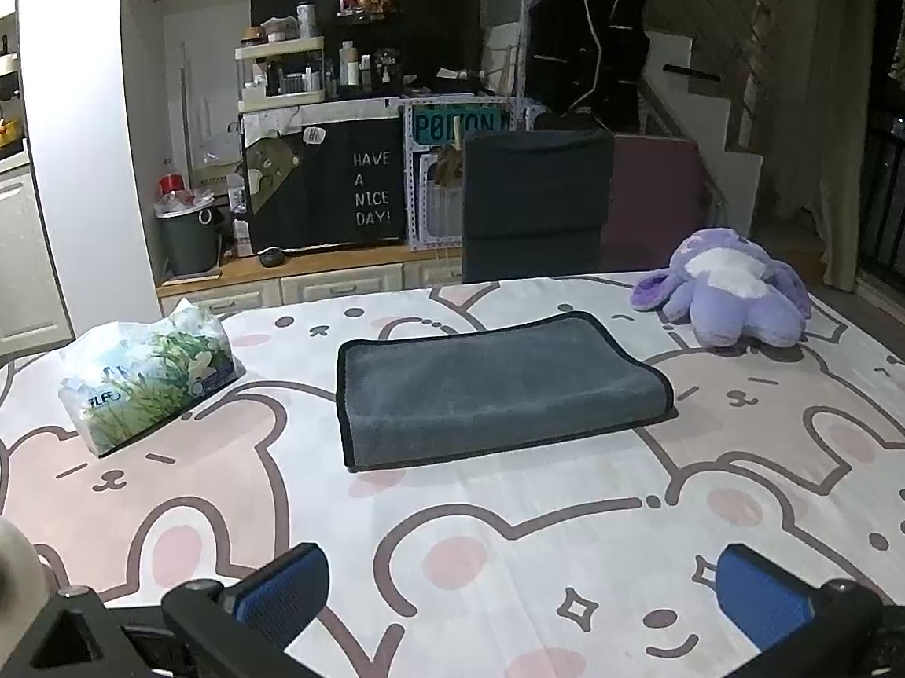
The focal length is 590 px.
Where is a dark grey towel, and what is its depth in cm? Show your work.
Location: (493, 393)
Opposite edges: (336, 410), (653, 366)
Apparent size = √((653 − 336)² + (410 − 366)²) = 320 px
Physical size ≈ 30.5 cm
Depth = focal length × physical size / apparent size = 590 × 30.5 / 320 = 56.2 cm
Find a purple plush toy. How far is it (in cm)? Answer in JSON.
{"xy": [733, 299], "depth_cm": 65.0}
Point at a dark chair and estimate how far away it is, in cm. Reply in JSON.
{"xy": [536, 205], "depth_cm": 137.5}
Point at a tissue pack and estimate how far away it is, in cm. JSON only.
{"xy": [147, 382], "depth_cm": 47.1}
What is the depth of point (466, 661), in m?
0.34
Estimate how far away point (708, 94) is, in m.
2.16
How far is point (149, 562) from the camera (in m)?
0.37
